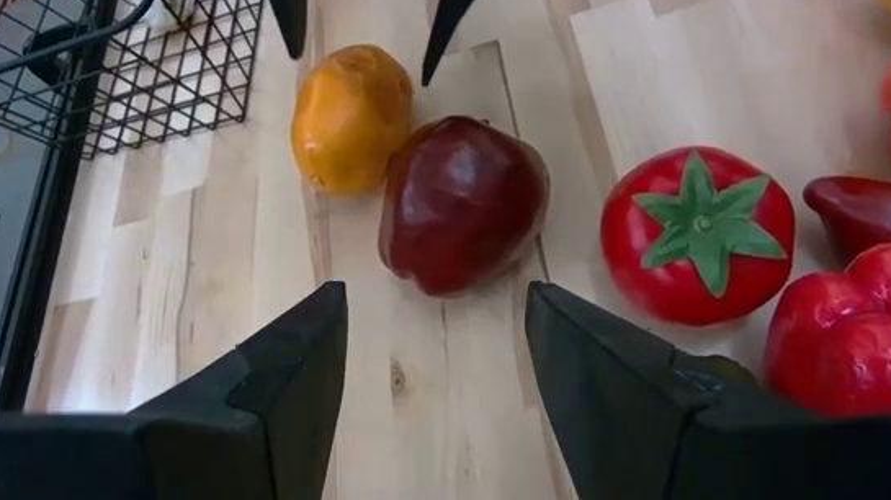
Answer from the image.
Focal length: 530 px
Need the left-right offset of the red pepper @ [860, 205] wrt the fingertips. Report lengths in millimeters. A rough figure will do. Spell it out.

Right: one hundred sixty-six millimetres

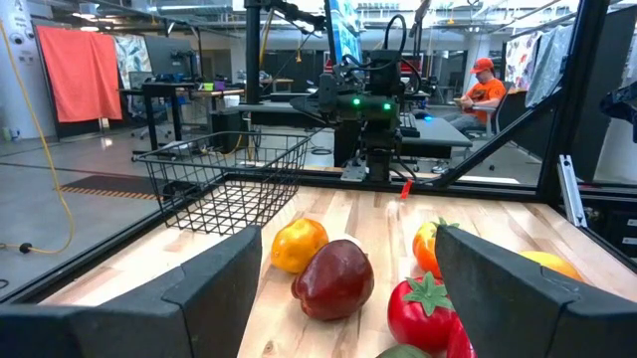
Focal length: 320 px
Need the left-right offset of the orange fruit @ [553, 260] wrt the fingertips. Report lengths in millimeters. A rough figure will do. Spell it out.

Right: two hundred fifty-four millimetres

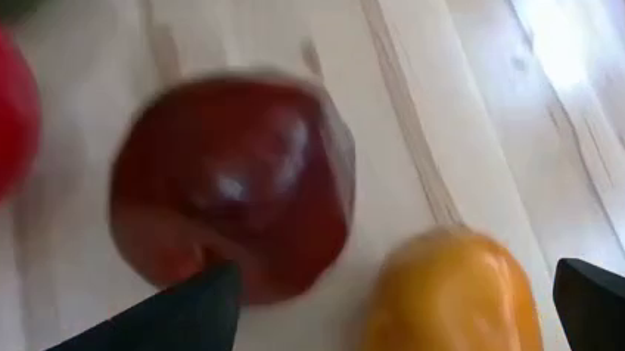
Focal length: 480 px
Need the left-right offset of the dark maroon apple wrt the fingertips. Report lengths in millimeters. A rough figure will do. Spell it out.

Left: forty-four millimetres

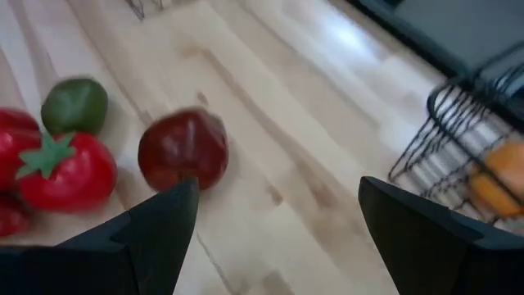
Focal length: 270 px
Need the left-right offset of the red tomato @ [13, 217] wrt the fingertips. Report lengths in millimeters. A rough figure will do. Spell it out.

Left: two hundred thirteen millimetres

